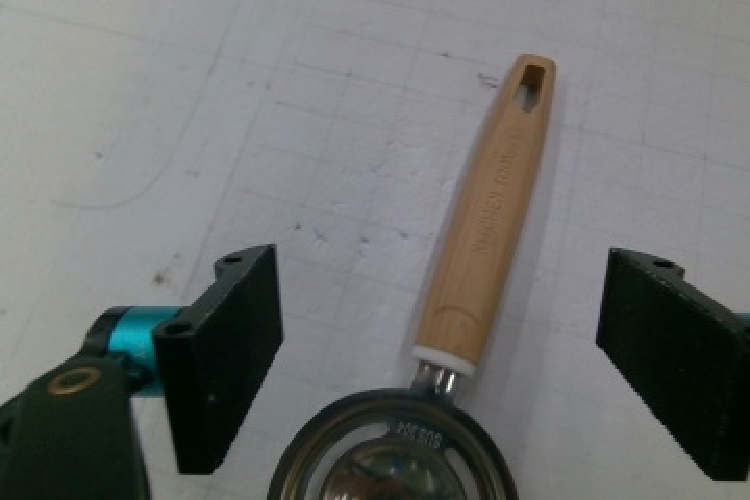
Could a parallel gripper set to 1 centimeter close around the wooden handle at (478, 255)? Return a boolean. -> False
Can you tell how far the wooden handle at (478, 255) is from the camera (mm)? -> 144
